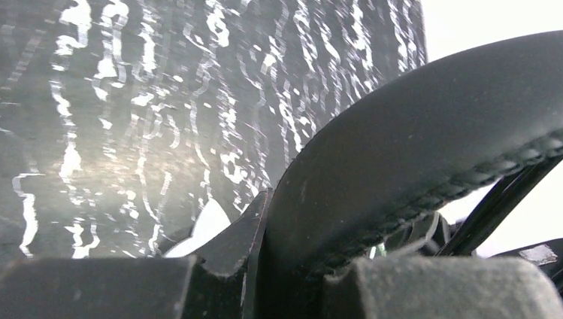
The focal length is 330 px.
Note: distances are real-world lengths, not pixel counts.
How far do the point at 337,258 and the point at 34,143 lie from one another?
0.364 meters

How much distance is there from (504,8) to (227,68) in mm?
610

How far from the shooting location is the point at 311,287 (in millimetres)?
68

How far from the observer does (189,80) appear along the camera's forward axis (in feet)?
1.378

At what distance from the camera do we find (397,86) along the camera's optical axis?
6.9 cm

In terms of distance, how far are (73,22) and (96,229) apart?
0.735 feet

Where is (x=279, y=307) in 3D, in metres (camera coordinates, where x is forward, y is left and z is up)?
(0.075, 0.000, -0.034)

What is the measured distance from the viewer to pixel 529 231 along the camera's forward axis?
631 mm

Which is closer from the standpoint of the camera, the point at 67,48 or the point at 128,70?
the point at 67,48

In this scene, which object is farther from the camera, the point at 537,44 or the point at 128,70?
the point at 128,70

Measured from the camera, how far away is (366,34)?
0.638 m

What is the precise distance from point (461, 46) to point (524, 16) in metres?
0.127

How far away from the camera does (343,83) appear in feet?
1.924

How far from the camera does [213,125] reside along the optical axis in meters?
0.432

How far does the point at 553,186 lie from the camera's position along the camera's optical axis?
60.0 cm

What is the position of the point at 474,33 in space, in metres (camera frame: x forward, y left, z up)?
(0.710, -0.432, 0.281)

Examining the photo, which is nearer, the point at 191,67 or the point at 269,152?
the point at 191,67

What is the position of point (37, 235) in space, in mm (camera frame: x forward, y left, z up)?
(315, 236, -74)

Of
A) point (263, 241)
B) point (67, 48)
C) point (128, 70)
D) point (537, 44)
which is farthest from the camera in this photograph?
point (128, 70)

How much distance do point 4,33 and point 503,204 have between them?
1.401 feet

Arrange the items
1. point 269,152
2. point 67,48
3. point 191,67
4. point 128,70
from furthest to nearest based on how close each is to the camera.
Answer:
point 269,152
point 191,67
point 128,70
point 67,48

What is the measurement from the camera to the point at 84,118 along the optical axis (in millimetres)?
348

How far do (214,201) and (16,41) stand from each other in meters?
0.264
